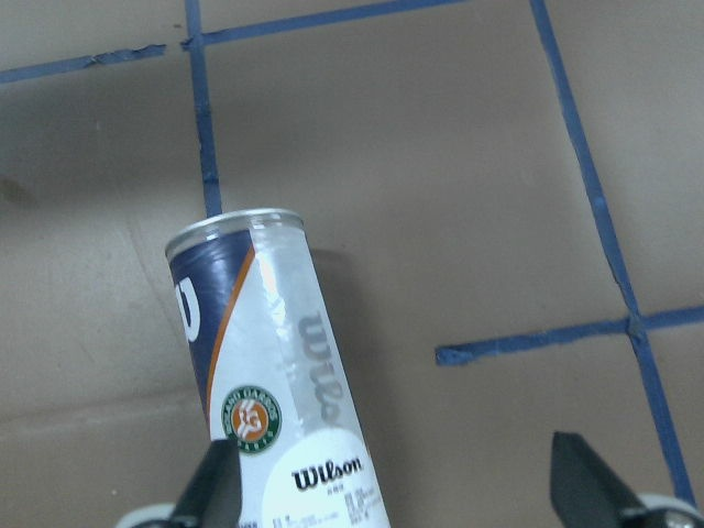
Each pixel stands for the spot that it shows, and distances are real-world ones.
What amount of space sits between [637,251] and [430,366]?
14.6 centimetres

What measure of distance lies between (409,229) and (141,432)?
20.2 cm

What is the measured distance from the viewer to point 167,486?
0.29 meters

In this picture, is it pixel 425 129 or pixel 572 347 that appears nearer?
pixel 572 347

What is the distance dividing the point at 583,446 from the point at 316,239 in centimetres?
21.6

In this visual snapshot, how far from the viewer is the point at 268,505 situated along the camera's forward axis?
219 mm

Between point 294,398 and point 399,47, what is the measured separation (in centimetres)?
24.9

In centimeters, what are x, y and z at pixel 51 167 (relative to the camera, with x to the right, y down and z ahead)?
(-20.7, -6.3, 34.1)

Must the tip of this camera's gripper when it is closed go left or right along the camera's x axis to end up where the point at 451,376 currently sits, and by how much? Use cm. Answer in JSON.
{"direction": "right", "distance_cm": 4.4}

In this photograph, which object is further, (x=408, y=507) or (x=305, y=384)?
(x=408, y=507)

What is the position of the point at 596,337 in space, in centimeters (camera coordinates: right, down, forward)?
(14.1, 4.5, 30.1)

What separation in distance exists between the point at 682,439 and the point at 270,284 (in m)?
0.25

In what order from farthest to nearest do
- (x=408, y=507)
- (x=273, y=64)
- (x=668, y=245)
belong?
(x=273, y=64)
(x=668, y=245)
(x=408, y=507)

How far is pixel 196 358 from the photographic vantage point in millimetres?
243

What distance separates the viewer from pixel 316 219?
32.6 cm

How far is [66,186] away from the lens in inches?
13.30

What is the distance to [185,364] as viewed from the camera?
1.008ft

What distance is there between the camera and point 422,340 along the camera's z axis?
305mm

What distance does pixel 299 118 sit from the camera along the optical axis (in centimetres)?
34.3

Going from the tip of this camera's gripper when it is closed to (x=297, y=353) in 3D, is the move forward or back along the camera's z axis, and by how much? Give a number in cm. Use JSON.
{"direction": "forward", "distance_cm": 7.7}

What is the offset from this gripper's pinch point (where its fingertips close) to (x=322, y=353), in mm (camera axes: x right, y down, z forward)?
(-28, -16, 83)

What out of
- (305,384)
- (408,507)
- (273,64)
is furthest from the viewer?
(273,64)

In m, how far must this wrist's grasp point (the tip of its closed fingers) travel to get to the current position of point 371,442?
0.14

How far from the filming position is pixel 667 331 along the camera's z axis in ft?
0.99

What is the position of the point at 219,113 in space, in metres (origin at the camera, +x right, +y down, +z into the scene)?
(-0.094, -0.100, 0.346)

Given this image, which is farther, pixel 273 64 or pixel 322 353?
pixel 273 64

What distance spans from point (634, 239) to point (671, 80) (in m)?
0.12
